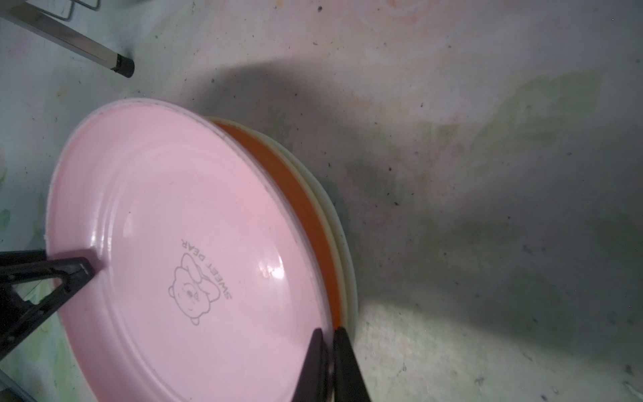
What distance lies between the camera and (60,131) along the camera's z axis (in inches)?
10.47

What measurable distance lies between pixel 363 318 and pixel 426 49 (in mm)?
148

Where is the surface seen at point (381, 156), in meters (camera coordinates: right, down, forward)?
(0.032, -0.030, 0.133)

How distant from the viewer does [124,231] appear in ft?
0.48

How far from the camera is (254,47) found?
0.16 metres

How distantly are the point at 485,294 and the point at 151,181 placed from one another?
194 millimetres

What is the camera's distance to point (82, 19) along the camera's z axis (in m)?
0.24

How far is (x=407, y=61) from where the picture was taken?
0.13 metres

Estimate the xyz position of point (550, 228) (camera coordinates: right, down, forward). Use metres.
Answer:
(0.105, 0.008, 0.106)

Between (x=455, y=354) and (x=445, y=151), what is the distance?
0.10m

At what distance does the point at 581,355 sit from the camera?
0.10 m

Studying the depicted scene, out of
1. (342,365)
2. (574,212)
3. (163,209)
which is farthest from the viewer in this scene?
(163,209)

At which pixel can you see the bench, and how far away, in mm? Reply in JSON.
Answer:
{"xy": [487, 174], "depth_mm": 114}

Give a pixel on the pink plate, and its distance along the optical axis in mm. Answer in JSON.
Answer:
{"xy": [181, 215], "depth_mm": 133}

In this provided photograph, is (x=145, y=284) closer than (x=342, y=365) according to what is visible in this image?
No

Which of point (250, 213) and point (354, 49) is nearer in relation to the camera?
point (250, 213)

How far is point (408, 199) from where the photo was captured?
5.05 inches

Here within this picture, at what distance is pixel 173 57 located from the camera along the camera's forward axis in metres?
0.20

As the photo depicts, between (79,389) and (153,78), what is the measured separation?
0.34 metres
